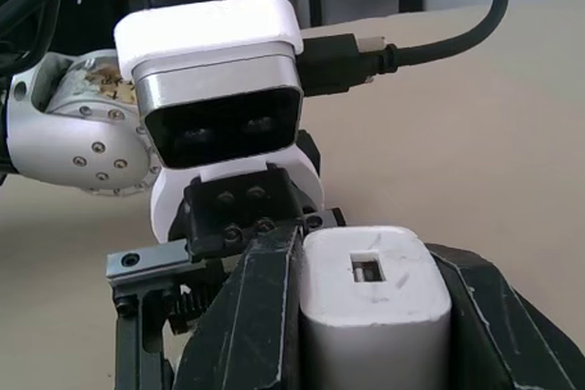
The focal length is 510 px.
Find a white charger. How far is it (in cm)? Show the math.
Position in the image: (373, 291)
Edge pixels: (307, 363), (447, 359)
Size in the image = √((447 − 307)² + (363 − 359)²) = 140 px
Physical size ≈ 2.0 cm
Depth = focal length × physical size ÷ size in the image = 510 × 2.0 ÷ 140 = 7.3 cm
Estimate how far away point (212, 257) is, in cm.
15.1
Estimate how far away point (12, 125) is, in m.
0.230
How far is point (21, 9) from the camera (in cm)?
15.0
